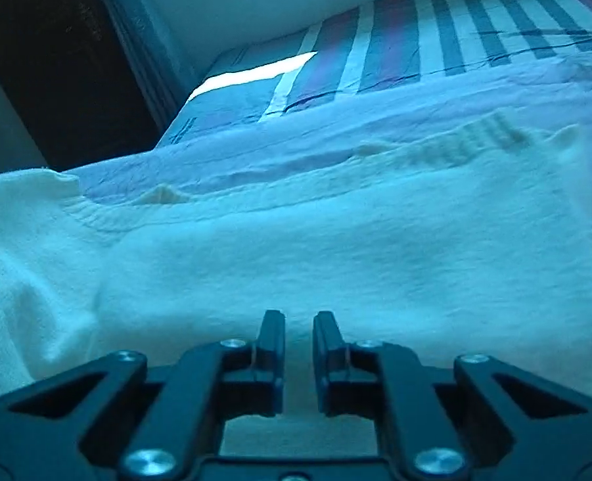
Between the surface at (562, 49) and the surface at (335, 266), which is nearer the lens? the surface at (335, 266)
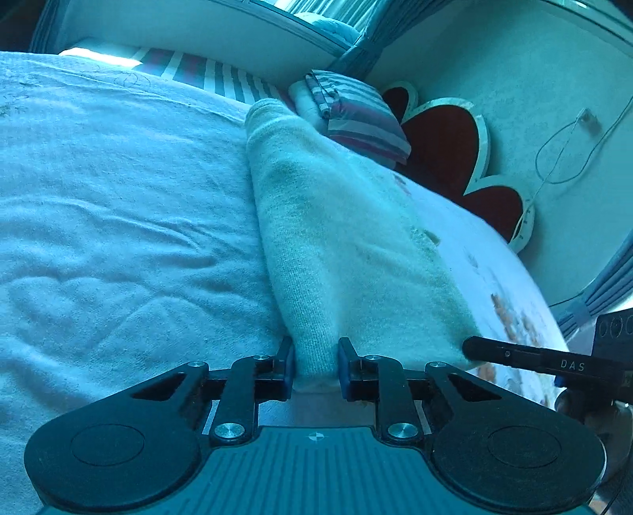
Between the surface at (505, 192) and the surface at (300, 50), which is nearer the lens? the surface at (505, 192)
